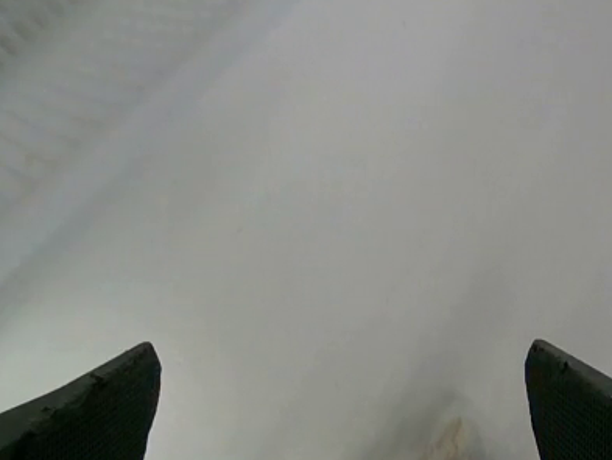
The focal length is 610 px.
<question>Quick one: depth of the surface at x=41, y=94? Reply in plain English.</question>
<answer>It's about 296 mm away.</answer>
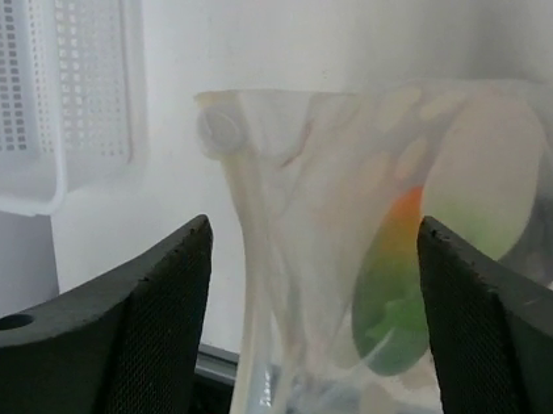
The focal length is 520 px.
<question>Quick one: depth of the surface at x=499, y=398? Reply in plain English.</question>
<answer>It's about 90 mm away.</answer>
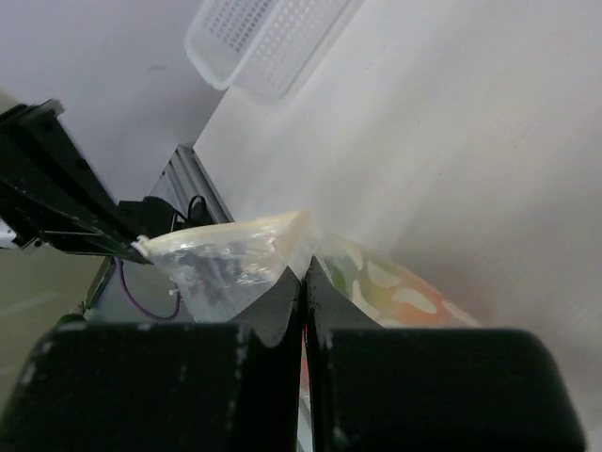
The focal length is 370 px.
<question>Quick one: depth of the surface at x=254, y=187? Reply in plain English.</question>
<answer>It's about 570 mm away.</answer>
